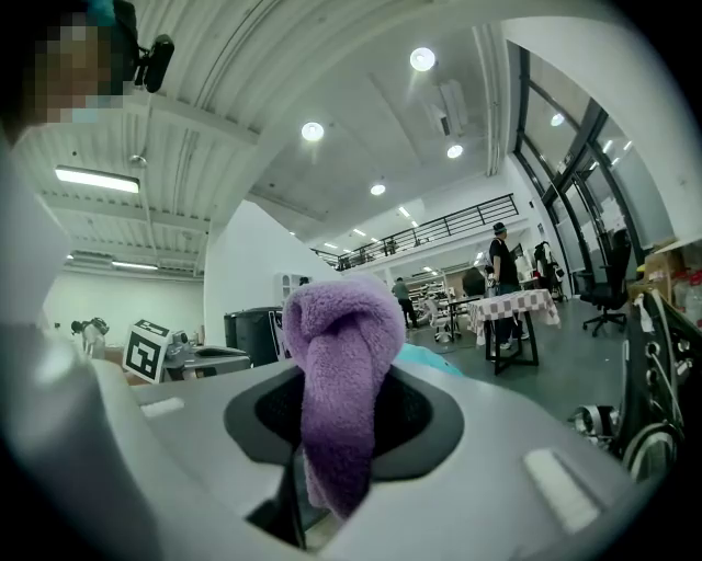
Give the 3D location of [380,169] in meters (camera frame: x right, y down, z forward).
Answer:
(1.208, -4.062, 5.696)

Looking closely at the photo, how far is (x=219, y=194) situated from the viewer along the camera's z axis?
172.6cm

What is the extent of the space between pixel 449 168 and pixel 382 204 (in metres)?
3.098

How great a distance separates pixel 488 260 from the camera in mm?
2011

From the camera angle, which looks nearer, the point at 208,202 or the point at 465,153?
the point at 208,202

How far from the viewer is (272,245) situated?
370.4 centimetres

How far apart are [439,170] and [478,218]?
93.39 inches

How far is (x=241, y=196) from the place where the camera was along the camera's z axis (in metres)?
1.692

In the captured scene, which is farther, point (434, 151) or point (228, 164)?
point (434, 151)

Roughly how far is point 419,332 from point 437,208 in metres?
4.684

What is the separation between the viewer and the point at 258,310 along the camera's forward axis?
6.400ft

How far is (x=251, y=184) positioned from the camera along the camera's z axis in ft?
5.147

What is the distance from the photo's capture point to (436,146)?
14.961 feet

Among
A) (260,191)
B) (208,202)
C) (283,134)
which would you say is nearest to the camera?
(283,134)

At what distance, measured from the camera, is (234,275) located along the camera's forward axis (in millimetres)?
2775

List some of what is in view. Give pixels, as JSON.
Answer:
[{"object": "cloth", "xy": [341, 351]}]

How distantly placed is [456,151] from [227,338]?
7.132 meters

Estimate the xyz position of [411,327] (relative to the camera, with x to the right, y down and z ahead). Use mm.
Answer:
(1971, 1625, 4867)
